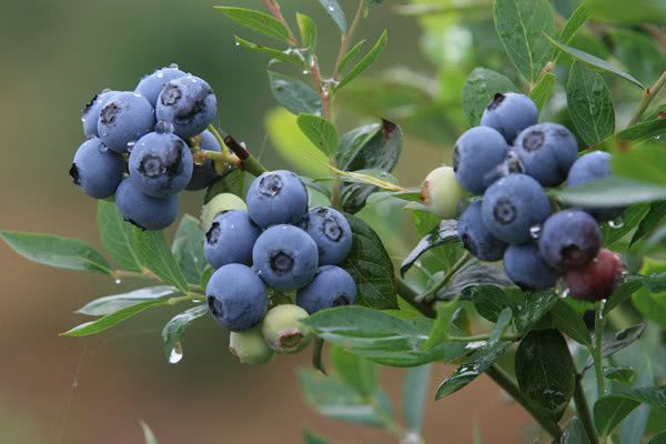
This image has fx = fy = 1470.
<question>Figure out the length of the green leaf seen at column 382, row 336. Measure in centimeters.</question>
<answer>4.0 cm.</answer>
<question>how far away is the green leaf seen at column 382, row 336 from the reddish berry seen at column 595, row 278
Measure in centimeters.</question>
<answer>5.6 cm.</answer>
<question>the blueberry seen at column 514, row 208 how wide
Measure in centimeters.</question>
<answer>1.5 cm.</answer>
